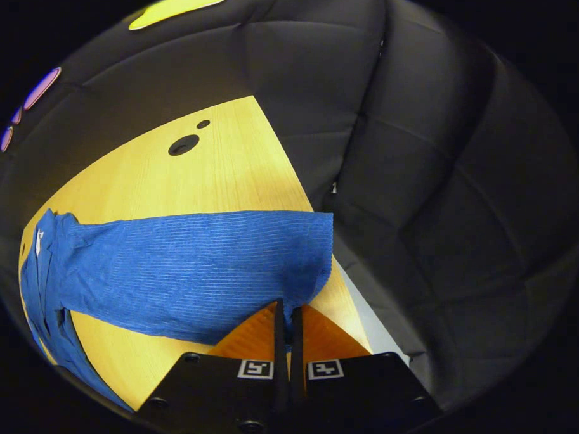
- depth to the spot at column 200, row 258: 16.5 centimeters
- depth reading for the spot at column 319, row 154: 55.1 centimeters
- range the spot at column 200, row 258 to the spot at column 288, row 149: 42.6 centimeters
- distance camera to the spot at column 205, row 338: 12.5 centimeters
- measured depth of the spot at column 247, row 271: 15.6 centimeters
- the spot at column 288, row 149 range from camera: 50.7 centimeters
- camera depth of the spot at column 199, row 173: 24.0 centimeters
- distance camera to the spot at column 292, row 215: 18.3 centimeters
